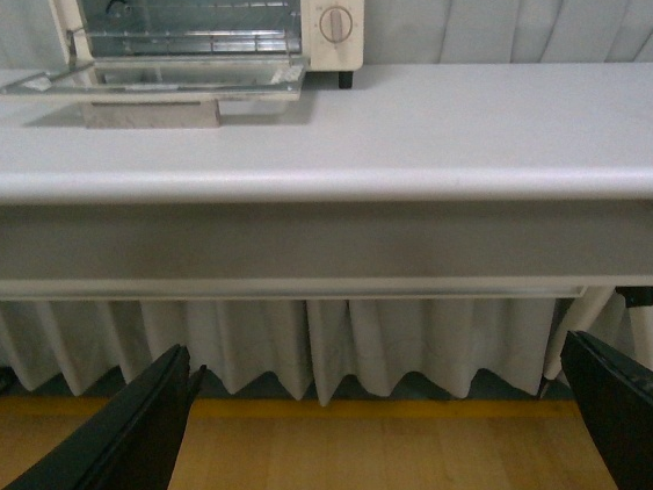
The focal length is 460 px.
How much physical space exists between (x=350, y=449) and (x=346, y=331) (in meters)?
0.224

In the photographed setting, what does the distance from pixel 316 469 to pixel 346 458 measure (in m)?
0.061

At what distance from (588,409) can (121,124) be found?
1.587 feet

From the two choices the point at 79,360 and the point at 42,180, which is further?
the point at 79,360

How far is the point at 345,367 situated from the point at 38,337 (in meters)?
0.627

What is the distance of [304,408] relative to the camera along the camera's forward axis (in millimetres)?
938

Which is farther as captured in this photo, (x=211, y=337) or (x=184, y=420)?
(x=211, y=337)

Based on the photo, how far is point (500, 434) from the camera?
906 millimetres

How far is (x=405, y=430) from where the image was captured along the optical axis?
910 millimetres

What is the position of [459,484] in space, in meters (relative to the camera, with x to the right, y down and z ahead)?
(0.245, 0.440, 0.846)

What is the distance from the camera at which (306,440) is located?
2.932 feet

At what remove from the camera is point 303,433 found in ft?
2.958

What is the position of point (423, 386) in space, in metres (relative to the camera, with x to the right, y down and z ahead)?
(0.206, 0.298, 0.977)

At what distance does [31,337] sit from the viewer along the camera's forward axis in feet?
3.009

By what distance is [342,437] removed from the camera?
0.900 meters

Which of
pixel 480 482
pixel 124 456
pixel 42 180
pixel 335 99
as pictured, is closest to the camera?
pixel 124 456

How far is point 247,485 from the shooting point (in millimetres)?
841

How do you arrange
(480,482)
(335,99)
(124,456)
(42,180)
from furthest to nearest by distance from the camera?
(480,482), (335,99), (42,180), (124,456)

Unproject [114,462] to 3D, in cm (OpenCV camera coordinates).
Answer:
(-3.4, 3.5, 7.3)

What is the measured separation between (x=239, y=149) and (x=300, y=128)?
8.7 centimetres

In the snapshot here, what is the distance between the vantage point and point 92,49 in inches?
21.12

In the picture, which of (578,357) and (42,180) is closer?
(578,357)

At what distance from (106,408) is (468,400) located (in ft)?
3.233
